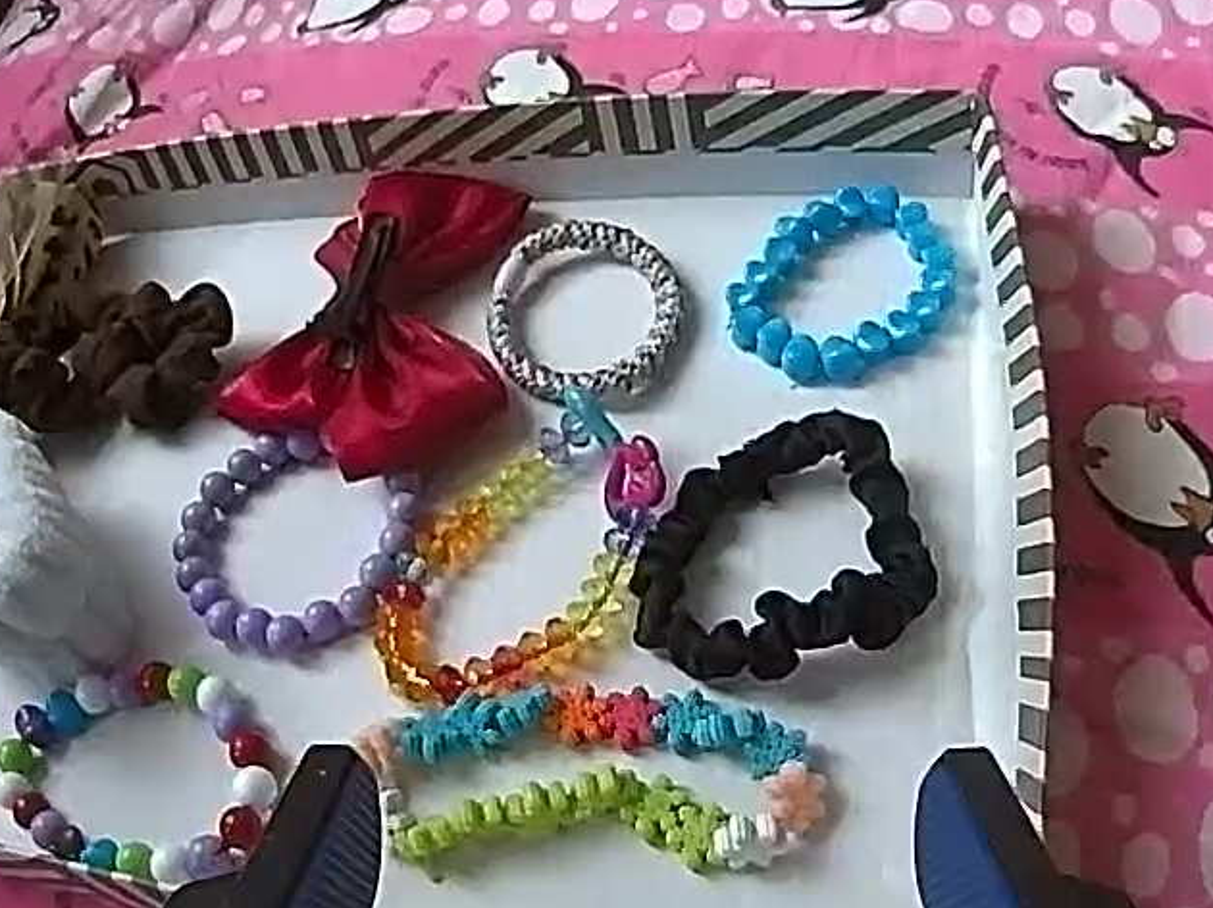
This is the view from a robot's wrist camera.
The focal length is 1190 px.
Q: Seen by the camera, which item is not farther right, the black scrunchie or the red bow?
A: the red bow
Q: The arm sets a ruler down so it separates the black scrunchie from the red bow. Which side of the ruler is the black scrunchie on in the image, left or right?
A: right
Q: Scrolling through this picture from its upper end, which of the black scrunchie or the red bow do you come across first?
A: the red bow
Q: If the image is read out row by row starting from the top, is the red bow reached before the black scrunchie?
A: yes
